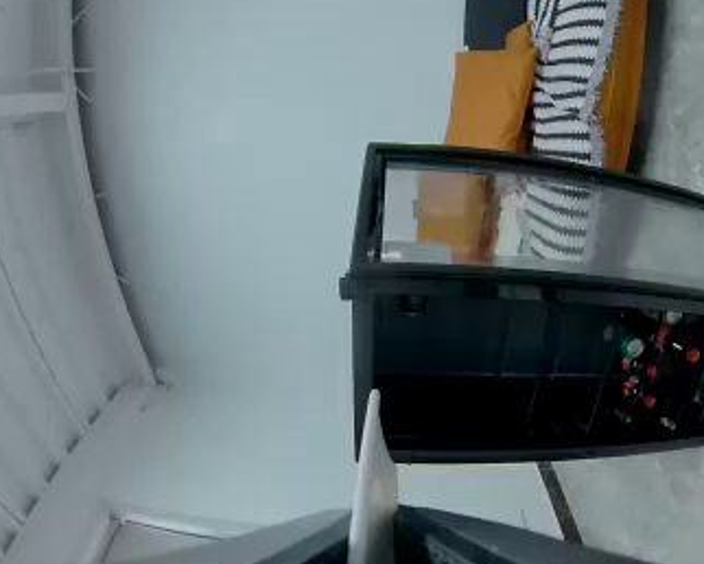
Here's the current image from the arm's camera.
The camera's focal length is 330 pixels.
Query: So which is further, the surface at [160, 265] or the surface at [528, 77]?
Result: surface at [160, 265]
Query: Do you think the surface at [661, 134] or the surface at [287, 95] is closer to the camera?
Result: surface at [661, 134]
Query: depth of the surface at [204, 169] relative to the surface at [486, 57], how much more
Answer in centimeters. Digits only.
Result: 45.6
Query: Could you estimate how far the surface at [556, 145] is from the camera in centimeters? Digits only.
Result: 102.8
